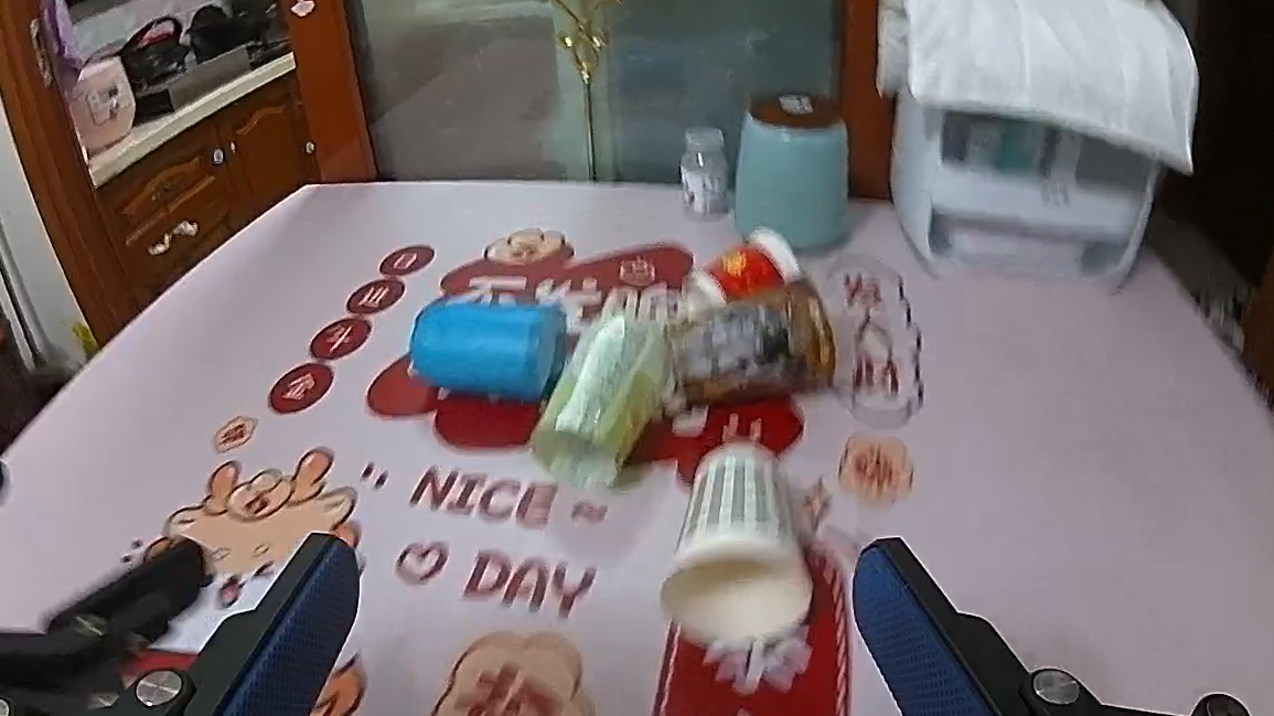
To separate the small white cup at (738, 584) from the blue cup at (493, 350) by inserting the gripper between them, on which side of the blue cup at (493, 350) does it enter in the image, right or left?

right

Which arrow key, right or left, moves a cursor on this image from the small white cup at (738, 584) toward the blue cup at (493, 350)?

left

